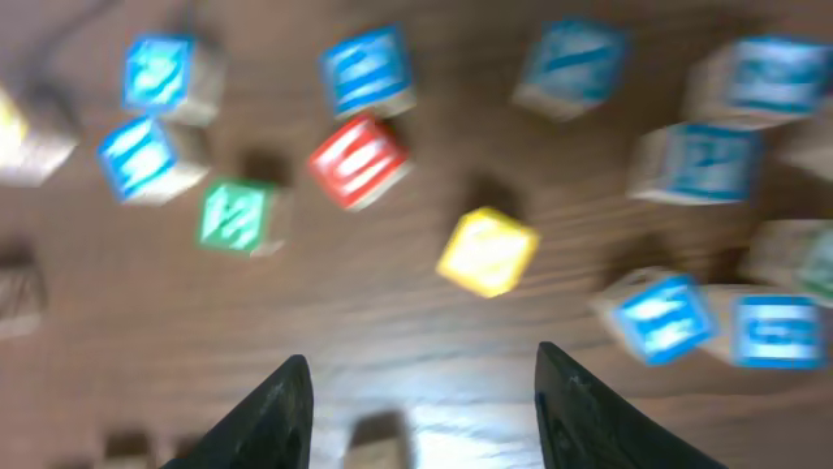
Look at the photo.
**Question:** which direction does the green-lettered cube seen at (244,222) need to be dragged to reach the block seen at (577,57), right or left?
**Answer:** Right.

**Question:** Given a maximum jaw aperture of 2 centimetres, is the green-lettered cube seen at (244,222) too wide to be grasped between the jaws?
**Answer:** Yes.

**Question:** Which way in the image, up or down, should the robot move the green-lettered cube seen at (244,222) to put it at the block seen at (577,57)?
**Answer:** Up.

